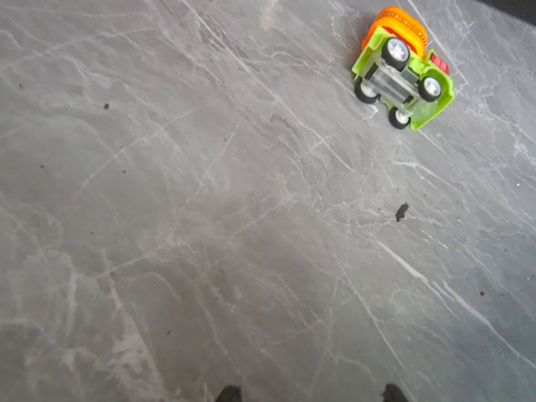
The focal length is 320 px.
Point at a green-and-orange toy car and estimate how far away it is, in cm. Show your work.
Location: (401, 75)
Endpoints: (364, 40), (445, 107)
Size in pixels = √((445 - 364)² + (107 - 40)²) = 105 px
Physical size ≈ 4.9 cm
Depth = focal length · physical size / size in pixels = 320 · 4.9 / 105 = 14.9 cm
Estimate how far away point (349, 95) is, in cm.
16.8
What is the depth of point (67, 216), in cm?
11.9
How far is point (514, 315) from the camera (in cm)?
17.6
